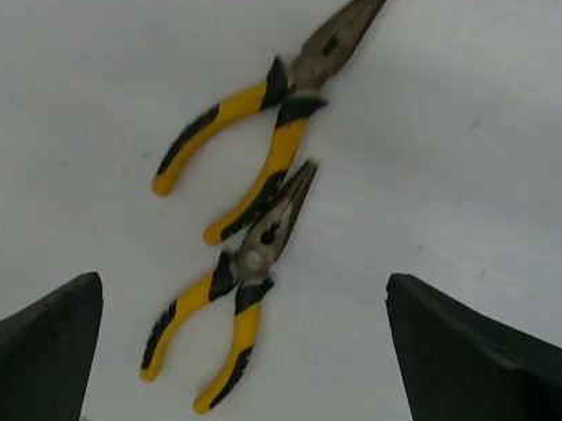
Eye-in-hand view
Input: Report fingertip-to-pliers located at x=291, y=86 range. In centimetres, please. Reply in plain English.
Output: The Euclidean distance from the gripper fingertips to the pliers located at x=291, y=86 is 13.8 centimeters.
